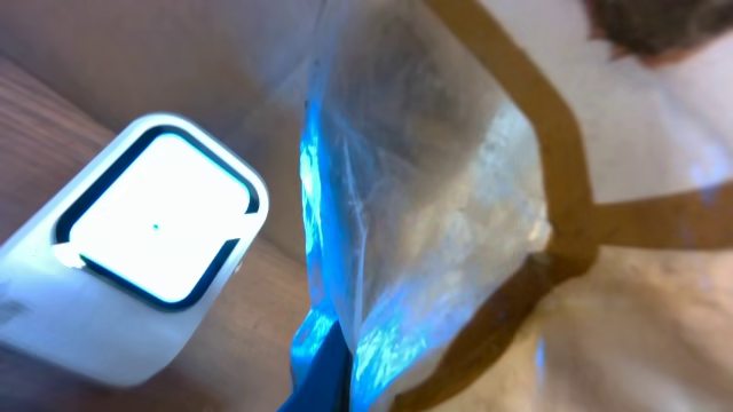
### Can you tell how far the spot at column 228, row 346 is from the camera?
Estimated at 25.8 centimeters.

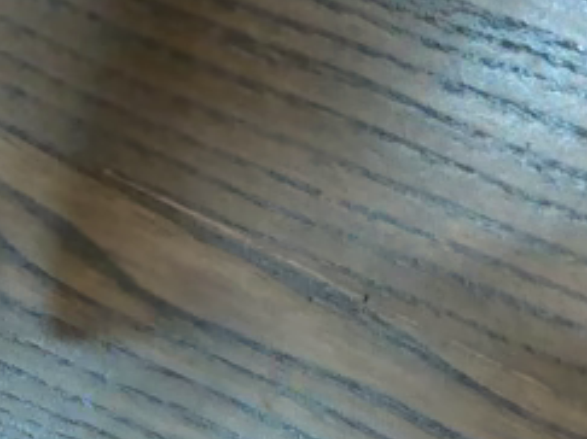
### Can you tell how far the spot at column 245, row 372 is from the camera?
Estimated at 12.3 centimeters.

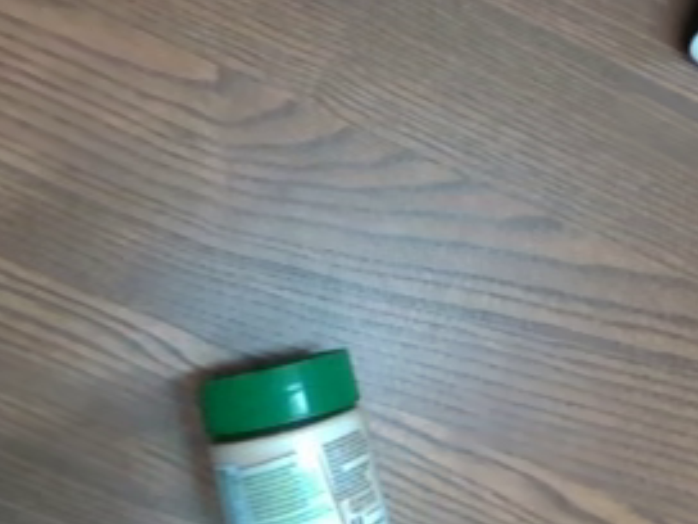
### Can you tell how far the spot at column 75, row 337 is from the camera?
Estimated at 36.5 centimeters.

